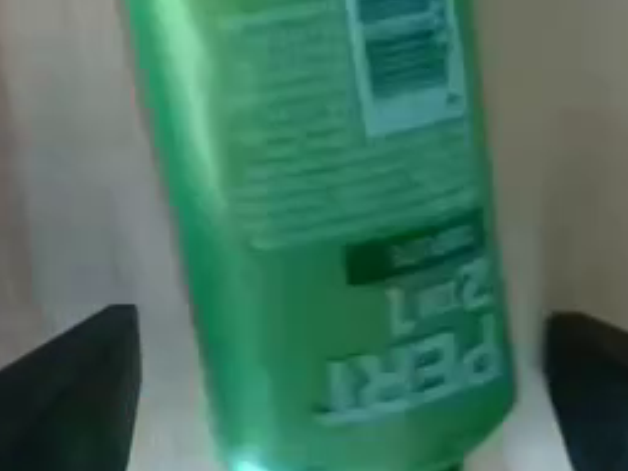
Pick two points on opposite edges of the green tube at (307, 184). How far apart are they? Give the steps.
True size ≈ 3.6 cm
Edge pixels: (171, 198), (488, 166)
Size in pixels = √((488 − 171)² + (198 − 166)²) = 319 px
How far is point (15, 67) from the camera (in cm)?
11.2
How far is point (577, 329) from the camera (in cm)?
9.9
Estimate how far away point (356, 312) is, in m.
0.087
